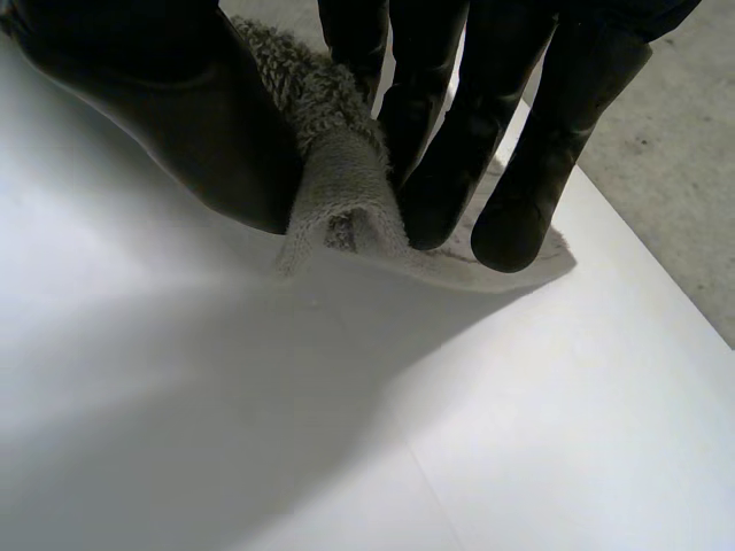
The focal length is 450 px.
Question: Please verify whether the lens is less than 6.2 centimetres from point [51, 238].
Answer: no

Question: Please report the distance between the lens and point [17, 147]. I need it in centimetres. Reply in plain English.
Answer: The camera is 16.1 centimetres from point [17, 147].

Question: Find the depth of point [368, 507]. I need it in centimetres. Reply in plain English.
Answer: Roughly 15.9 centimetres from the viewpoint.

Question: distance from point [17, 147] to point [51, 238] in centimetres? Reply in plain English.
Answer: 4.0 centimetres

Question: Which of point [291, 470] and point [100, 436] is the camera farther from? Reply in plain English.
Answer: Point [291, 470], by depth.

Question: Between point [539, 313] and point [129, 242], which is further from where the shot was taken? Reply in plain English.
Answer: point [539, 313]

Question: How far apart, point to point, are point [368, 507] and point [539, 313] in centimetres? Reply in plain English.
Answer: They're about 19.1 centimetres apart.

